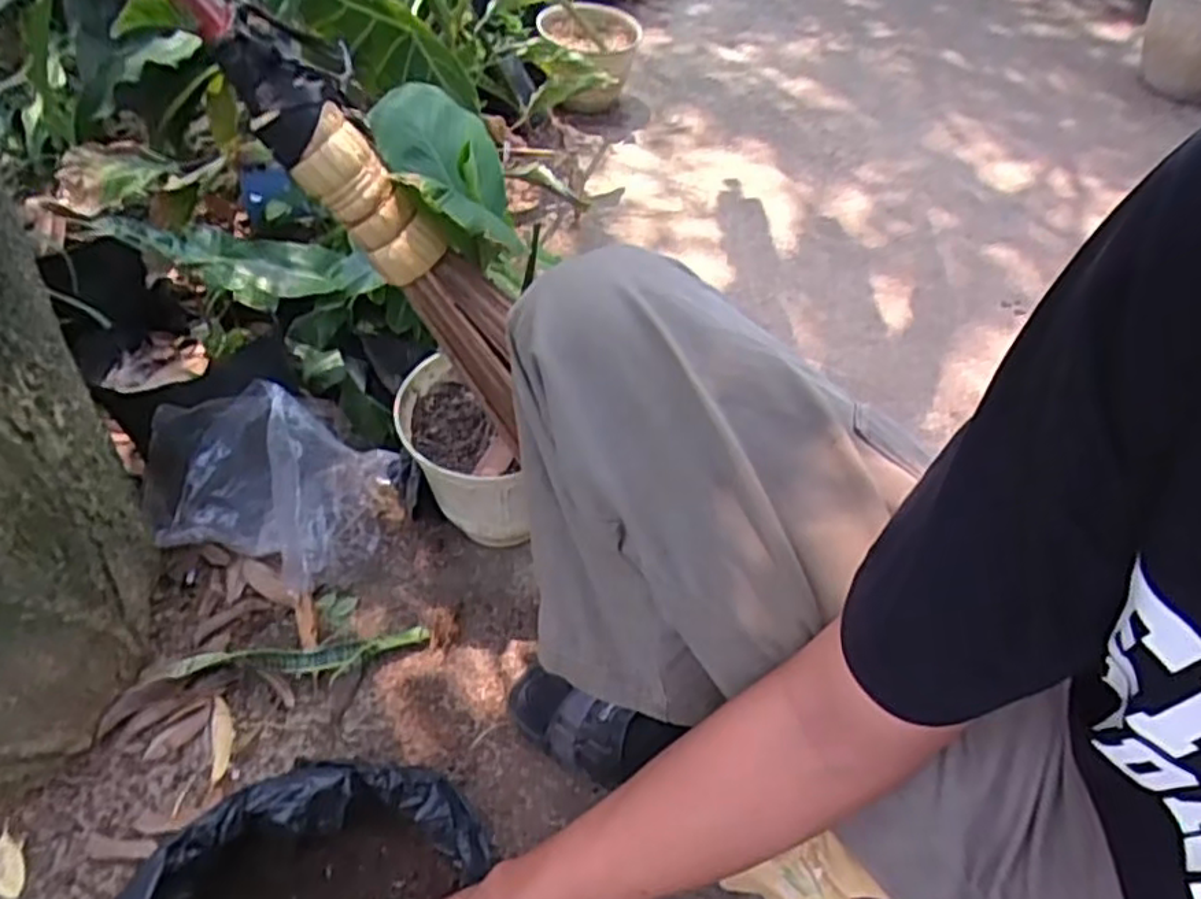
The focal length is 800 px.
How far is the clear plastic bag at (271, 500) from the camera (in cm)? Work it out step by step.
Edge pixels: (149, 444), (380, 523)
Actual span: about 25.9 cm
Apparent span = sqrt((380 - 149)^2 + (523 - 444)^2) = 244 px
Distance = focal length * actual span / apparent span = 800 * 25.9 / 244 = 84.9 cm
